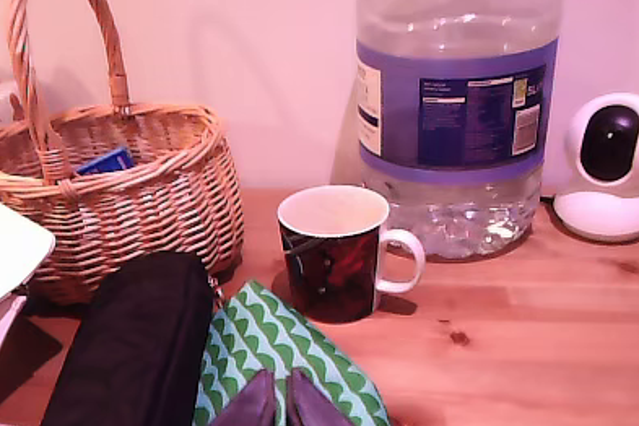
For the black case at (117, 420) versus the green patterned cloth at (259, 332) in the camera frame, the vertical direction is down.
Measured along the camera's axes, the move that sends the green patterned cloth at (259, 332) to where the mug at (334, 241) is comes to 2.0 inches to the right, 2.2 inches up and 1.9 inches forward.
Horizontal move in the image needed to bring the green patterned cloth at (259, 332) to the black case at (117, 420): left.
